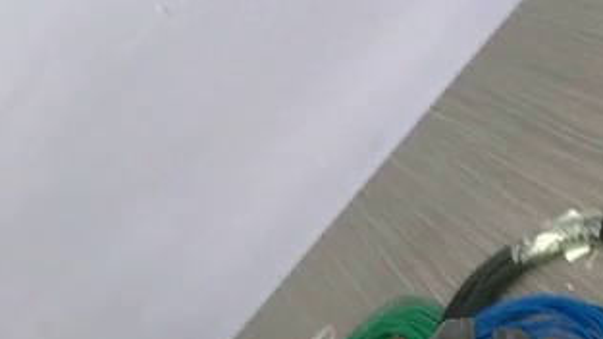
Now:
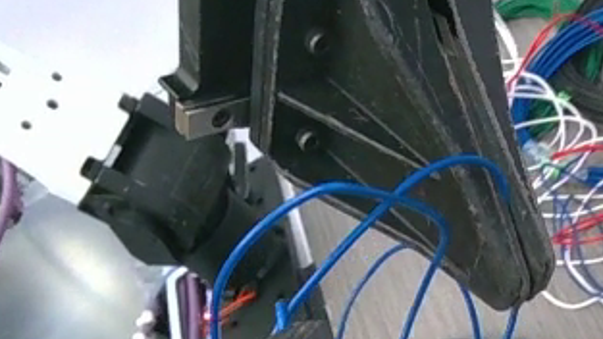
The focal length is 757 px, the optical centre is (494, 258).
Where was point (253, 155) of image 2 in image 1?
out of view
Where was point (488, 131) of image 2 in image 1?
moved
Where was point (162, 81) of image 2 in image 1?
out of view
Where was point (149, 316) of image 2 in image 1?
out of view
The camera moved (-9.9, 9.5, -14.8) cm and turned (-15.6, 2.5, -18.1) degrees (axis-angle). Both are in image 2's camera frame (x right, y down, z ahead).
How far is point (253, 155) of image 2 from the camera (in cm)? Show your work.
Match in image 1: out of view, so can't triangulate
Depth by eye ≈ 61.2 cm
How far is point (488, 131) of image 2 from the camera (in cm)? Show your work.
Match in image 1: it moved, so can't triangulate
Depth by eye ≈ 18.1 cm
